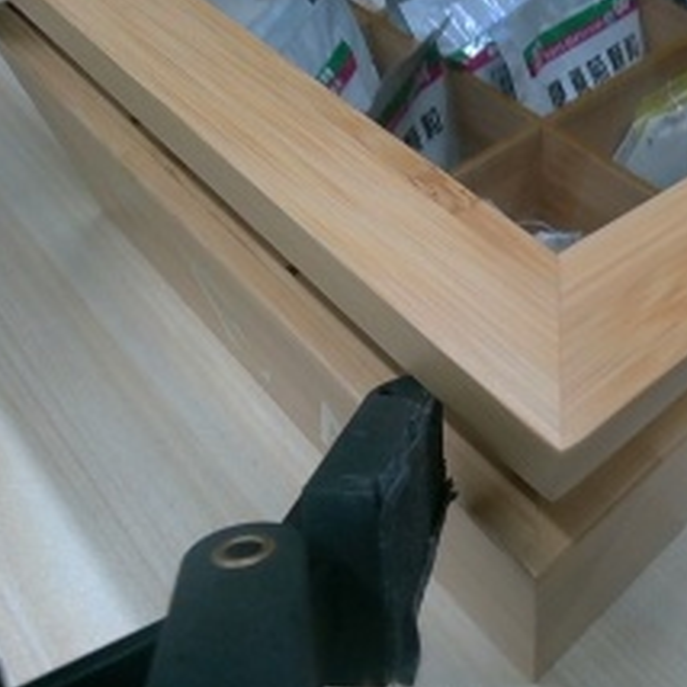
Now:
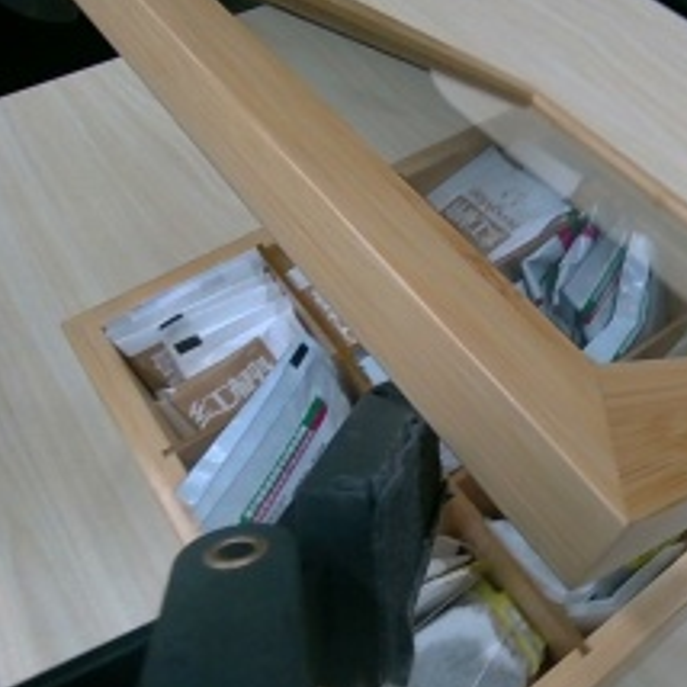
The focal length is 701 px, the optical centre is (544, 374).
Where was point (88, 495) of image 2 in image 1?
[33, 287]
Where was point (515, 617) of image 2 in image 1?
hidden
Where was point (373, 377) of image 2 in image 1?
[416, 29]
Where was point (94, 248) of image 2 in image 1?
hidden
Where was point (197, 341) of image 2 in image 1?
hidden
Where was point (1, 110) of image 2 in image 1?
out of view
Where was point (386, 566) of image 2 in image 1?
on the gripper
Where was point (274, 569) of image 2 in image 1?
on the gripper
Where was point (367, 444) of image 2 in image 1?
on the gripper
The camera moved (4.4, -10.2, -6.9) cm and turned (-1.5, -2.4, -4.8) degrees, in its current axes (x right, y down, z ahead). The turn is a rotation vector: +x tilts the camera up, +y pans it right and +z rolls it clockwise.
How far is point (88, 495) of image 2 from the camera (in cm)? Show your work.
Same point in image 1: (33, 287)
Lens distortion: small
Without the rotation = (33, 287) rotated by (1.5, 2.4, 4.8) degrees = (84, 231)
Parallax in y = 231 − 495 = -264 px
Pixels from centre = 231 − 374 = -143 px
Depth = (focal length × move down − pixels from centre × move ahead) / parallax = (701 × (-10.2) − (-143) × (-6.9)) / (-264) = (-7150.2 − 986.7) / (-264) = -8136.9 / (-264) = 30.8 cm
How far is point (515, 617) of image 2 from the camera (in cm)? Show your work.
Same point in image 1: hidden, so can't triangulate
Depth by eye ≈ 24.3 cm
